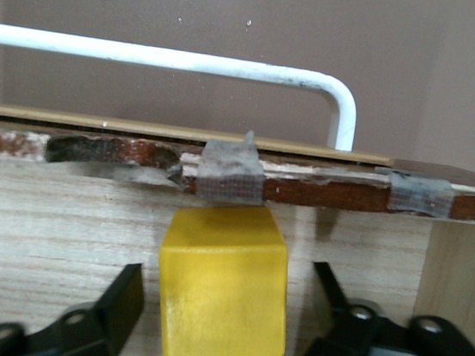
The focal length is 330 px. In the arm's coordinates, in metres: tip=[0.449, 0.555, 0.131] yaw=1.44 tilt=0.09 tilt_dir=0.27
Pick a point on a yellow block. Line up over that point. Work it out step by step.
Yellow block: at (221, 275)
Spot straight below the gripper: (228, 272)
Offset right in the image ≈ -0.002 m
Offset up in the image ≈ 0.022 m
Image right, in the arm's axes = (cos(yaw), sin(yaw)) = (cos(1.44), sin(1.44)) = (0.130, 0.991)
Image up, in the arm's axes = (-sin(yaw), cos(yaw)) = (-0.991, 0.130)
Move = offset right × image right + offset up × image up = -0.002 × (0.130, 0.991) + 0.022 × (-0.991, 0.130) = (-0.022, 0.001) m
New position = tip + move = (0.449, 0.555) + (-0.022, 0.001) = (0.427, 0.556) m
Length of the move = √((-0.022)² + 0.001²) = 0.022 m
Lined up before the move (within 0.02 m)? 0.022 ≥ 0.02, so no
